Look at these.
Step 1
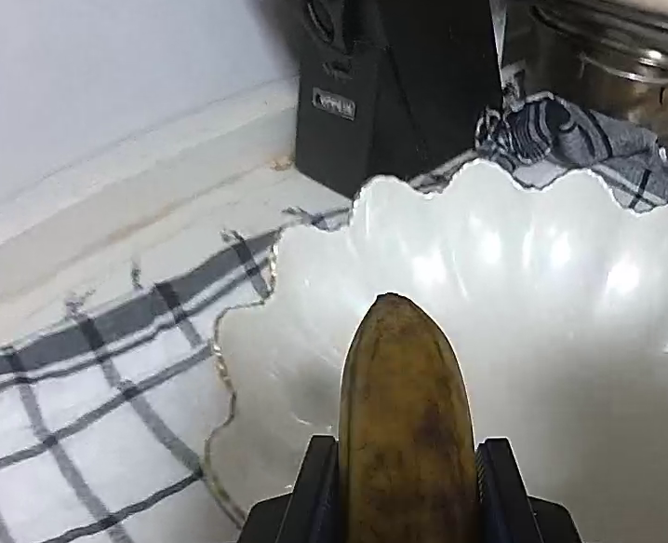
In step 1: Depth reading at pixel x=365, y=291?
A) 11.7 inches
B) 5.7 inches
A
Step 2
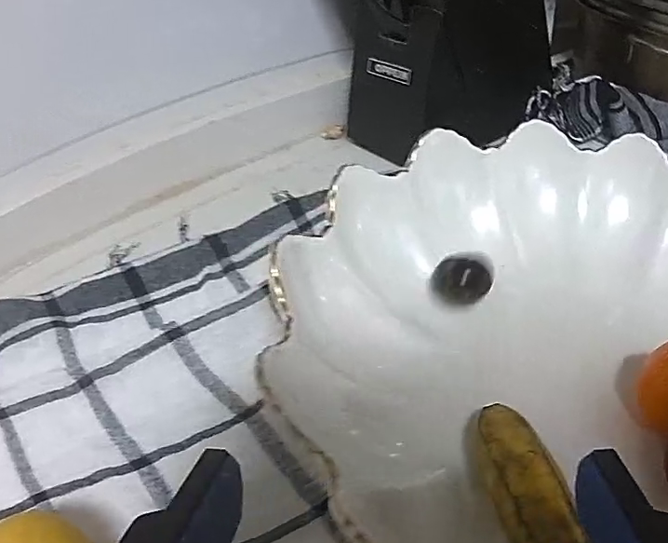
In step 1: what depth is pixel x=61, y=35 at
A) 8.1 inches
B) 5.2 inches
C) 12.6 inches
C
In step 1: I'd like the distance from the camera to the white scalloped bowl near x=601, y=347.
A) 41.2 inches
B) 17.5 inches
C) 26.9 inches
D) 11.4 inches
D
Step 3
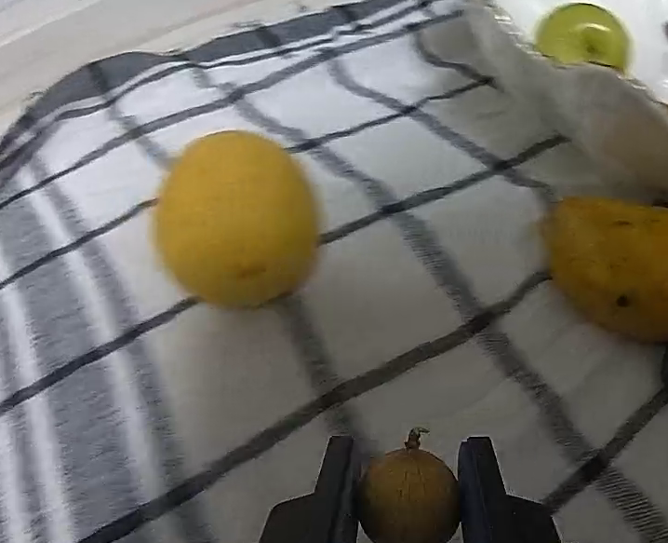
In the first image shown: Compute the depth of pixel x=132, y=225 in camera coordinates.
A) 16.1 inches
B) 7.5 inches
A
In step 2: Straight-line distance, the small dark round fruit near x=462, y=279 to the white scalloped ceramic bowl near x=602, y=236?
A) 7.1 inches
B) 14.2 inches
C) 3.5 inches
C
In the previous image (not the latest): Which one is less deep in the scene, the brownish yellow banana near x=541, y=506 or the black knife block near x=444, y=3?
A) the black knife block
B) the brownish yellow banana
B
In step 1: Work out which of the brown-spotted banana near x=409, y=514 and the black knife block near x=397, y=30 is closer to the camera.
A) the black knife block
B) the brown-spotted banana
B
